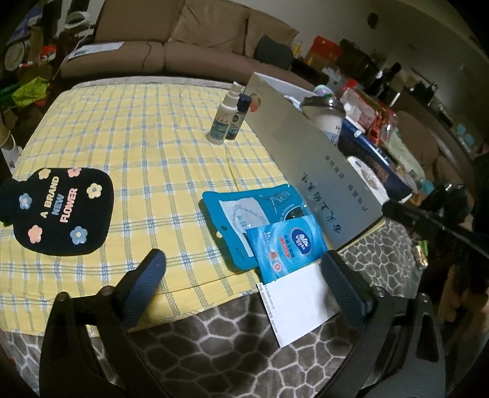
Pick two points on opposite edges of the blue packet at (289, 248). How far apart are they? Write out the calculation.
Real size ≈ 6.4 cm
Edges: (280, 221), (297, 269)
Size in pixels = √((297 − 280)² + (269 − 221)²) = 51 px
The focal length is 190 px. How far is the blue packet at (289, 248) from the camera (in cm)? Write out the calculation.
Depth = focal length × real size / size in pixels = 190 × 6.4 / 51 = 23.8 cm
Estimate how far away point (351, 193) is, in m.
0.221
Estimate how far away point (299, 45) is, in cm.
153.0
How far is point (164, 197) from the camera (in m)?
0.214
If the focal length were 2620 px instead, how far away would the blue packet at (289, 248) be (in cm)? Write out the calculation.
Depth = focal length × real size / size in pixels = 2620 × 6.4 / 51 = 328.8 cm
